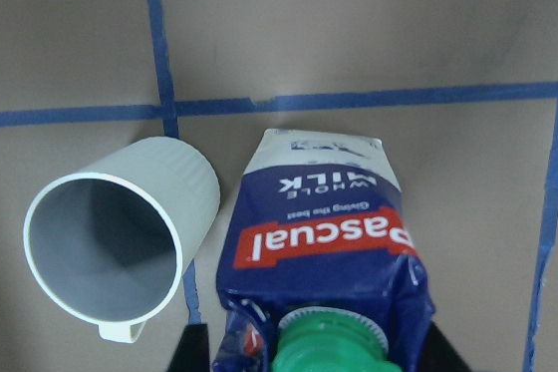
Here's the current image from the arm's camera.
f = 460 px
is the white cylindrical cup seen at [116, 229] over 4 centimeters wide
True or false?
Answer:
true
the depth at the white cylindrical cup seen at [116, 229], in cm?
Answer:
~30.0 centimeters
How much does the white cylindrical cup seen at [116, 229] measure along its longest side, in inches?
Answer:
~4.6 inches
